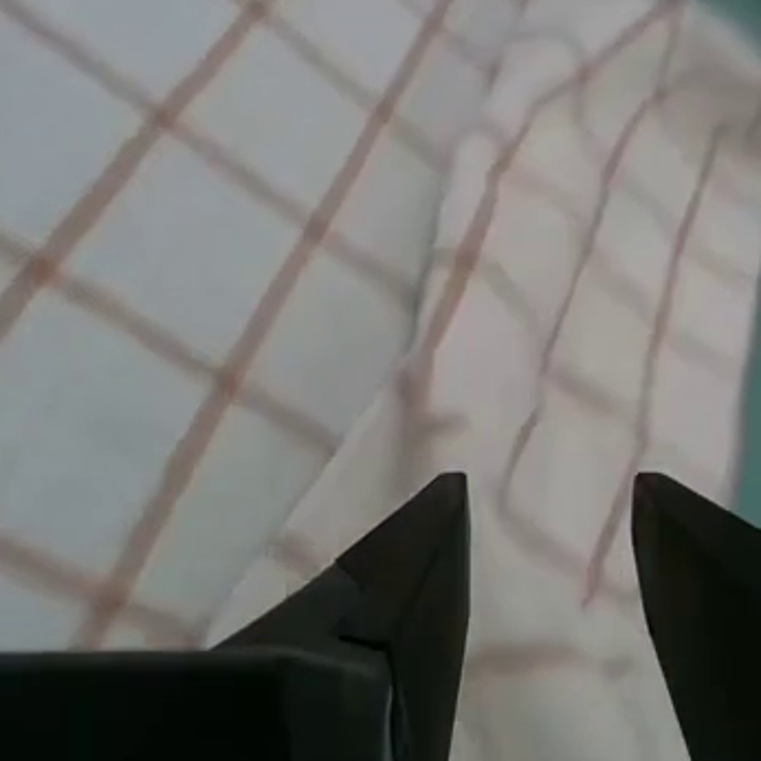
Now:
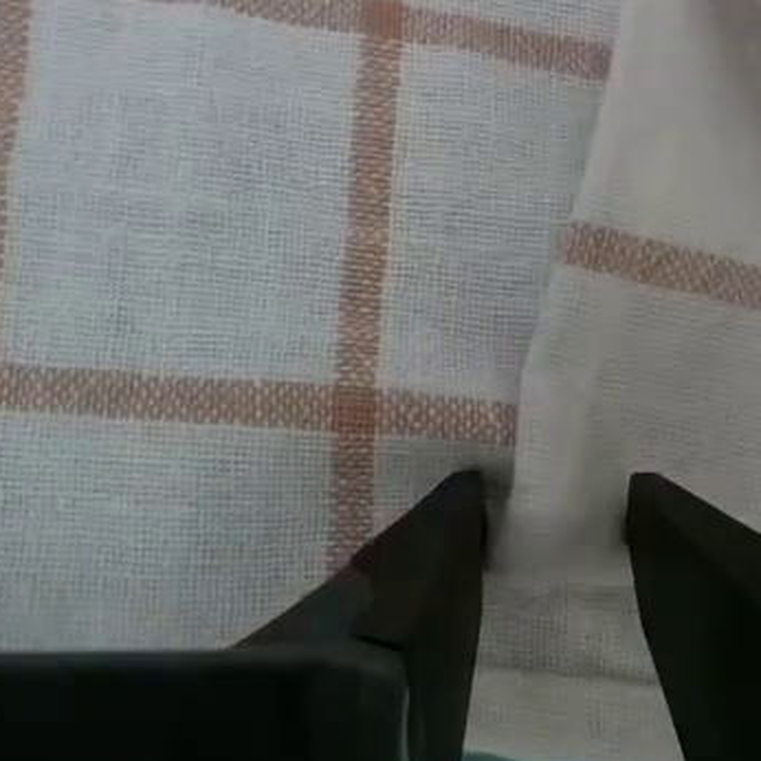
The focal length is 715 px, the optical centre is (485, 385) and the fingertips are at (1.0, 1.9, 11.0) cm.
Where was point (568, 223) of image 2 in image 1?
[281, 529]
